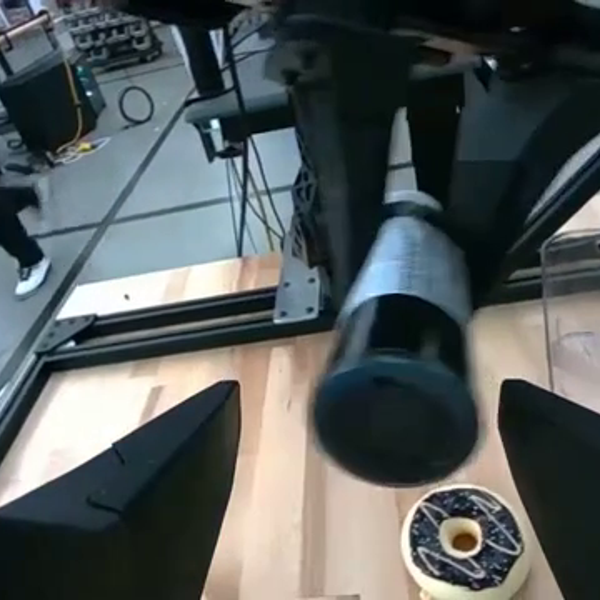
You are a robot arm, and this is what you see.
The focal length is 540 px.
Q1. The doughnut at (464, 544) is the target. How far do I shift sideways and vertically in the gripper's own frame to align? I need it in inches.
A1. Right: 3.3 inches / down: 8.6 inches.

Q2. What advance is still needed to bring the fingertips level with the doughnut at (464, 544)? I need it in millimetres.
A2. 187 millimetres.

